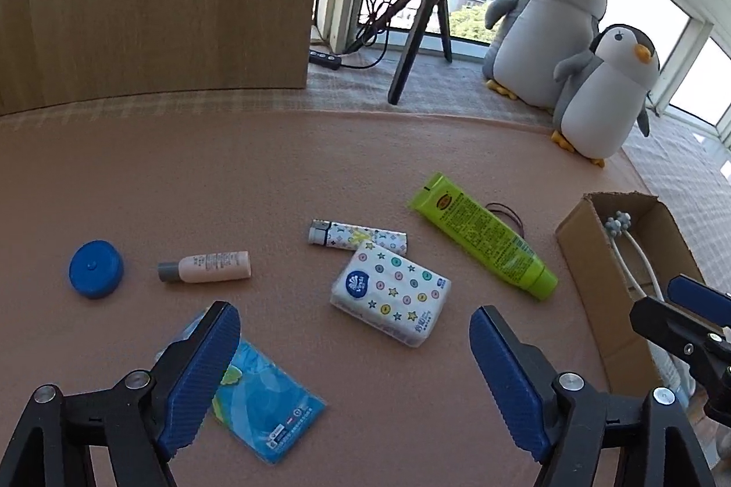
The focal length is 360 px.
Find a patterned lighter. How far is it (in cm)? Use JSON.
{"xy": [359, 235], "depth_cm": 29.5}
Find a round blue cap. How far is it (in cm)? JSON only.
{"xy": [96, 268], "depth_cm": 22.8}
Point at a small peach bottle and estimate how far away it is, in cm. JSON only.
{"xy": [206, 267], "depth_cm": 24.6}
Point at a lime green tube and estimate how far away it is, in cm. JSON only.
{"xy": [483, 243], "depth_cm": 30.6}
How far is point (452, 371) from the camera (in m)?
0.24
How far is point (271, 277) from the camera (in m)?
0.27
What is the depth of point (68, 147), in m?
0.31
